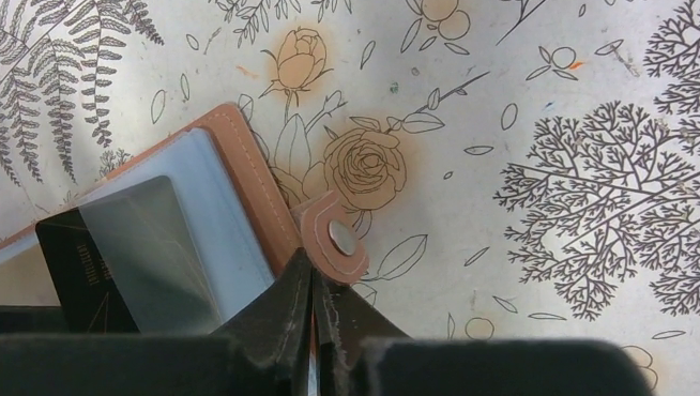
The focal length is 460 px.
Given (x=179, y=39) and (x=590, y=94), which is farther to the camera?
(x=179, y=39)

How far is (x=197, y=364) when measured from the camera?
0.032 metres

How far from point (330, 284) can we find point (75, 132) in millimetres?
128

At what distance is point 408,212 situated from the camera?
146 mm

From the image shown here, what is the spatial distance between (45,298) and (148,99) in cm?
9.2

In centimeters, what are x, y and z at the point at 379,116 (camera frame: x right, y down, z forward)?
(0.9, -2.5, 14.3)

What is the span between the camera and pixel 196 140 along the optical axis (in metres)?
0.151

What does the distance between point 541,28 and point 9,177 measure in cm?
20.7

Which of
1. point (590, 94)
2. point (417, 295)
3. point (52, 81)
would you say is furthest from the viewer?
point (52, 81)

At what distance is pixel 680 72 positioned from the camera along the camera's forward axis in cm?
12.3

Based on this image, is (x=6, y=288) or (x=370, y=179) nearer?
(x=370, y=179)

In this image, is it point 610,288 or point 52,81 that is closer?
point 610,288

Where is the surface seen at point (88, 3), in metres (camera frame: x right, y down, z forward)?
(-0.096, -0.071, 0.162)

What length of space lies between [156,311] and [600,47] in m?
0.159

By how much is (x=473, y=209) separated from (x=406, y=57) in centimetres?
4.9

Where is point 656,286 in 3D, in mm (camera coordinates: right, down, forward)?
(84, 24, 132)

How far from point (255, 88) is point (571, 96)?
0.094 metres

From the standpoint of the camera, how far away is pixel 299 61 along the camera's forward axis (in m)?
0.147

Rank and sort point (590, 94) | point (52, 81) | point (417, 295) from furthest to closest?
1. point (52, 81)
2. point (417, 295)
3. point (590, 94)

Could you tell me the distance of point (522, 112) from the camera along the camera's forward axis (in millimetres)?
134

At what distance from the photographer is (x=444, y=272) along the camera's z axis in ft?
0.480

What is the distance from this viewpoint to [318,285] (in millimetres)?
109

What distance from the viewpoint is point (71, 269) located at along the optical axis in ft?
0.512
